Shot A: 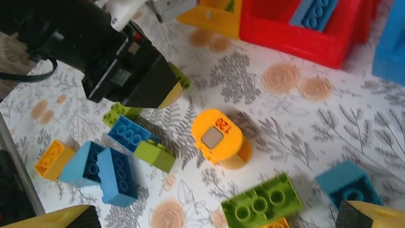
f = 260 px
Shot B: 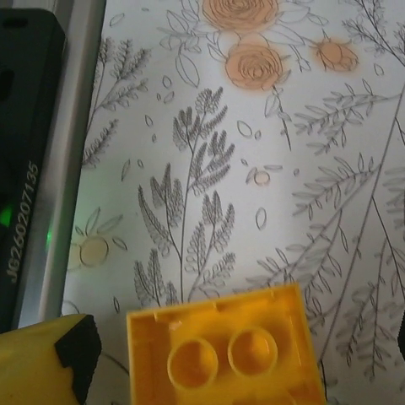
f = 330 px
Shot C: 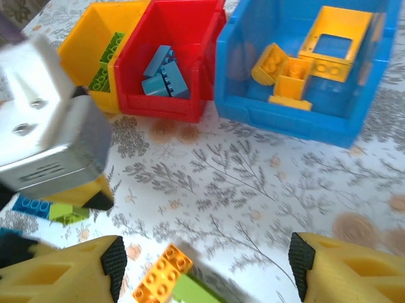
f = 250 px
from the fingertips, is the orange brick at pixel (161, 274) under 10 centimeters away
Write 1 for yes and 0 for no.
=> 0
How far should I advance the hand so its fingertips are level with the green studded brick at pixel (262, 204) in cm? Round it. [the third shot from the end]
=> 10 centimeters along the approach axis.
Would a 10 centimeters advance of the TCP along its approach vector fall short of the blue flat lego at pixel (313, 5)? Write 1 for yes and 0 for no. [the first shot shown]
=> 1
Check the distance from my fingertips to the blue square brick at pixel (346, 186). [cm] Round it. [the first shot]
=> 14 centimeters from the fingertips.
